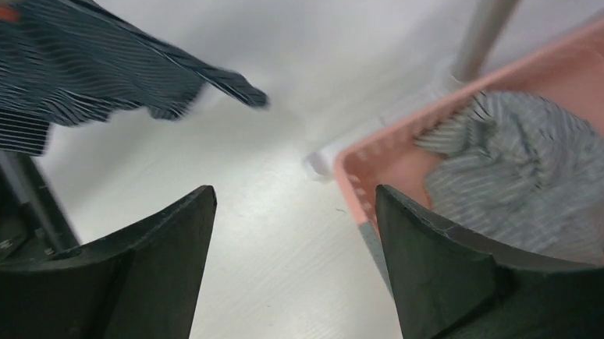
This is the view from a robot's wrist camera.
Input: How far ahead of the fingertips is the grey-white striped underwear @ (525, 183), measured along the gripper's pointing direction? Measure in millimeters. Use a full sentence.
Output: The approach depth from the fingertips to the grey-white striped underwear @ (525, 183) is about 72 mm.
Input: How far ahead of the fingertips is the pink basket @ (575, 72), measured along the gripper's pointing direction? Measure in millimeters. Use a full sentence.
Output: The approach depth from the fingertips to the pink basket @ (575, 72) is about 192 mm.
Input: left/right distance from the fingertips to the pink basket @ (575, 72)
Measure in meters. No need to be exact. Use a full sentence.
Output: The arm's lateral step to align the jaws with the pink basket @ (575, 72) is 0.28 m to the right.
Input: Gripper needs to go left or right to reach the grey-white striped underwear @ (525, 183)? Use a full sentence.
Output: To line up with the grey-white striped underwear @ (525, 183), the gripper must shift right.
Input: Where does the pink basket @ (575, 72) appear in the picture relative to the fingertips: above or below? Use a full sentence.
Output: The pink basket @ (575, 72) appears above the fingertips in the picture.
